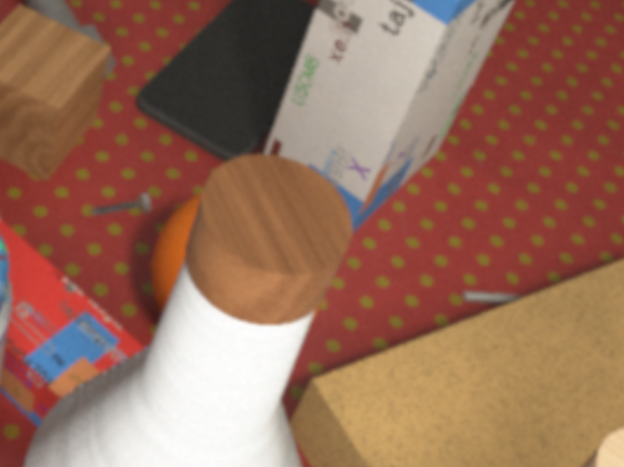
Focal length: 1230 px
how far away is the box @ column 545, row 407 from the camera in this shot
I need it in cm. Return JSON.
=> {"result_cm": 56.2}
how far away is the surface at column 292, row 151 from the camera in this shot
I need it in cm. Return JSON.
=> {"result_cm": 63.8}
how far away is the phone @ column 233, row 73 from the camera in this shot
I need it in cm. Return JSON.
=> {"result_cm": 69.3}
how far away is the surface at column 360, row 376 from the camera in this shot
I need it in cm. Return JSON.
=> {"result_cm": 54.4}
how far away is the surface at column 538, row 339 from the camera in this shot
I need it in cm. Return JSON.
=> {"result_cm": 58.5}
